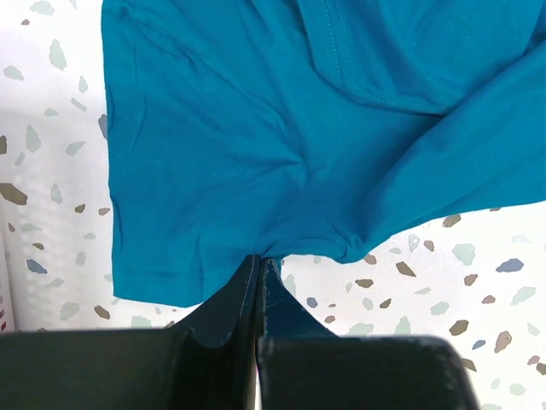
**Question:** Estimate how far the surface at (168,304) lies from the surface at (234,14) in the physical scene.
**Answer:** 0.200 m

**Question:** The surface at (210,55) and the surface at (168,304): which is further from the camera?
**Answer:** The surface at (168,304)

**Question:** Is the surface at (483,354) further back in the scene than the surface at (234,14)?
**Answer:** Yes

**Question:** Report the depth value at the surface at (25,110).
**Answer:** 0.211 m

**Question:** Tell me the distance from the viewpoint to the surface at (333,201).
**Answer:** 0.224 m

